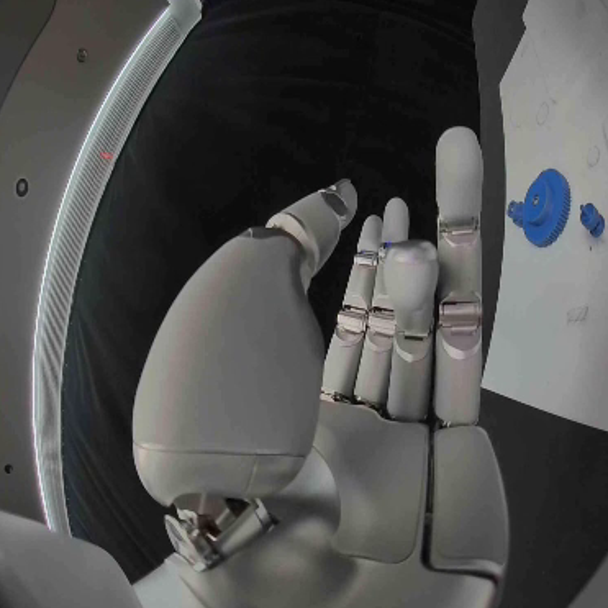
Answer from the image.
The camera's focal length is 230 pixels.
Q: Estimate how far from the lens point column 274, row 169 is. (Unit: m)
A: It's roughly 0.618 m from the lens.
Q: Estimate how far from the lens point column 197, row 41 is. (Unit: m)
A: 0.885 m, roughly.
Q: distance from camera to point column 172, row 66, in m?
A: The depth is 0.929 m.
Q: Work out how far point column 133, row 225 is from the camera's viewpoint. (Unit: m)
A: 0.816 m from the camera.
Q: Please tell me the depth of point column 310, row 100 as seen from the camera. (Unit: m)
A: Looks like 0.605 m.
